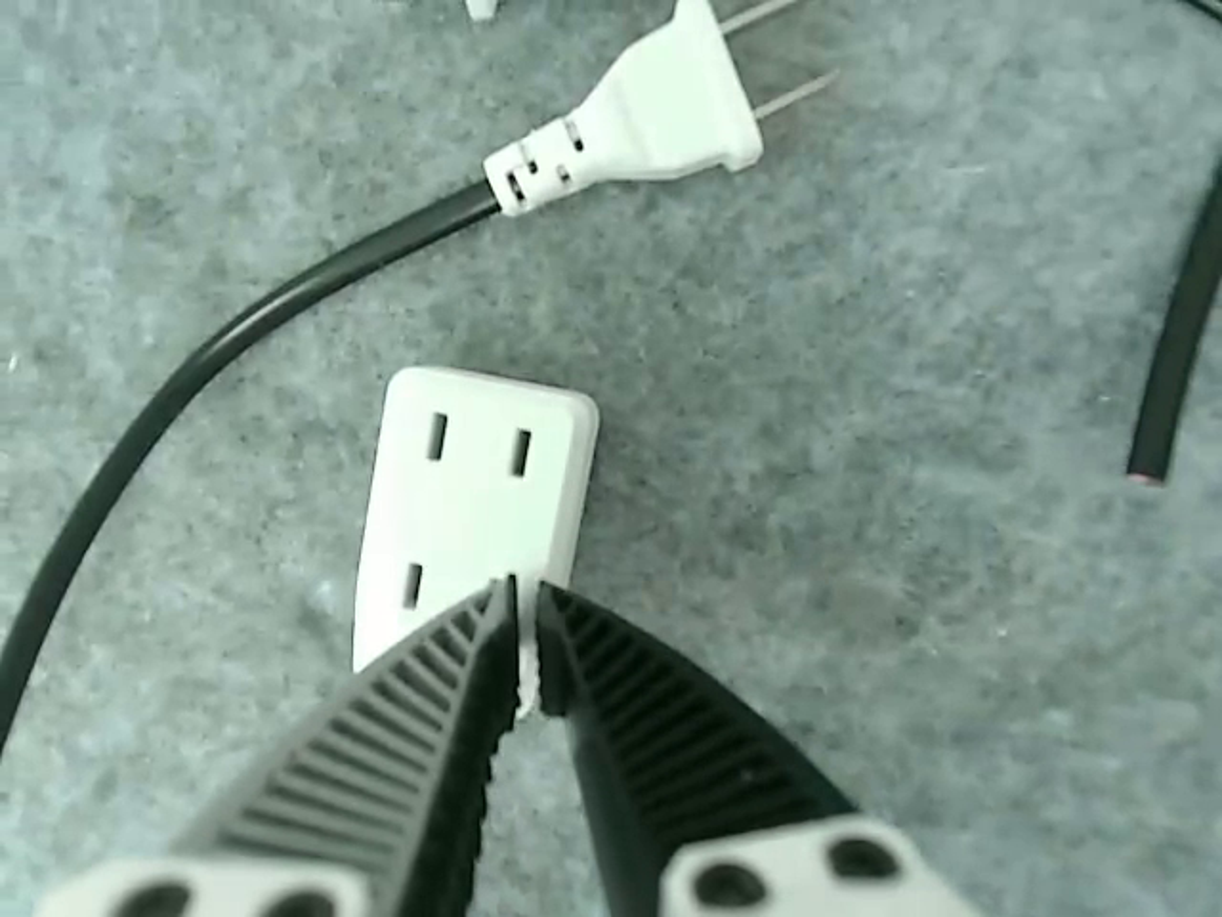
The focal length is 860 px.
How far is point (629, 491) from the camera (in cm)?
13.9
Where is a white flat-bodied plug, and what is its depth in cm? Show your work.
Location: (646, 117)
Endpoints: (613, 63), (702, 170)
Span in pixels = √((702 − 613)² + (170 − 63)²) = 139 px
Physical span ≈ 2.0 cm
Depth = focal length × physical span ÷ span in pixels = 860 × 2.0 ÷ 139 = 12.4 cm
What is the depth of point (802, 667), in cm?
13.8
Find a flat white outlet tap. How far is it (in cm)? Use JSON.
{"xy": [466, 499], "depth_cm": 12.2}
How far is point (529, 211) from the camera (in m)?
0.138
